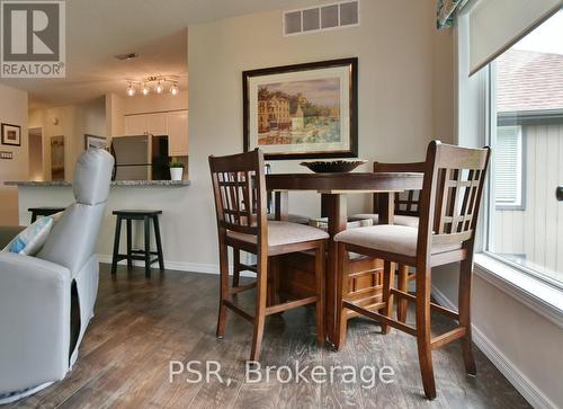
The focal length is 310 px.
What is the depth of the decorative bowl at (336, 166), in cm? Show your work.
Opposite edges: (299, 163), (364, 163)
Actual size ≈ 35.2 cm
Apparent size = 364 − 299 = 65 px
Depth = focal length × actual size ÷ apparent size = 310 × 35.2 ÷ 65 = 167.9 cm
